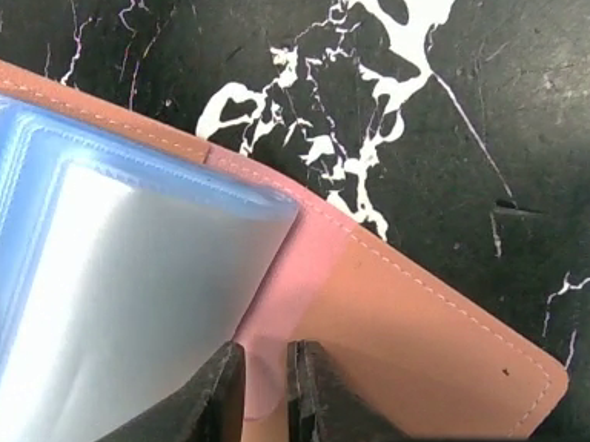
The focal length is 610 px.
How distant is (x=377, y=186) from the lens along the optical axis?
0.14 meters

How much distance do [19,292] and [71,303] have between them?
12 millimetres

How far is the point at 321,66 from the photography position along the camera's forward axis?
146 millimetres

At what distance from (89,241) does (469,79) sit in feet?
0.28

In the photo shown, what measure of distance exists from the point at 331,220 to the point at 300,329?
0.089 feet

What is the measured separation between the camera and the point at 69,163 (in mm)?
122

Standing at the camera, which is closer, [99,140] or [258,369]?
[99,140]

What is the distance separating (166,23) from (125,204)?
64mm

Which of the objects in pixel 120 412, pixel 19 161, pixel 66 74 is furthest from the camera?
pixel 66 74

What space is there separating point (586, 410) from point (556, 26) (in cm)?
7.9

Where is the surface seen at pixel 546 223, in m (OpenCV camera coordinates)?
(0.052, 0.001, 0.126)

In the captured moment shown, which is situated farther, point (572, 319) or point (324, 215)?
point (324, 215)

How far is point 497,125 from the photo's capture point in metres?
0.13

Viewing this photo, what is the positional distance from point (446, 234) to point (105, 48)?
108 millimetres

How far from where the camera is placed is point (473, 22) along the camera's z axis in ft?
0.43

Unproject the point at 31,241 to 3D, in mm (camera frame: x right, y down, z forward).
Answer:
(-54, 4, 125)

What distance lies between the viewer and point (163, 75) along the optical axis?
0.546ft

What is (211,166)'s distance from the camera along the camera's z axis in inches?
5.43

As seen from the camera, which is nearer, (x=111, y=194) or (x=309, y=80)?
(x=111, y=194)

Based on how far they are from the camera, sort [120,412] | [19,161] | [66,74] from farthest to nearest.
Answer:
1. [66,74]
2. [120,412]
3. [19,161]

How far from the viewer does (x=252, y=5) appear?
15.3 cm

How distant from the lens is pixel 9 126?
11.7 centimetres

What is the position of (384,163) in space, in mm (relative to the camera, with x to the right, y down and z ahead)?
(21, -13, 141)
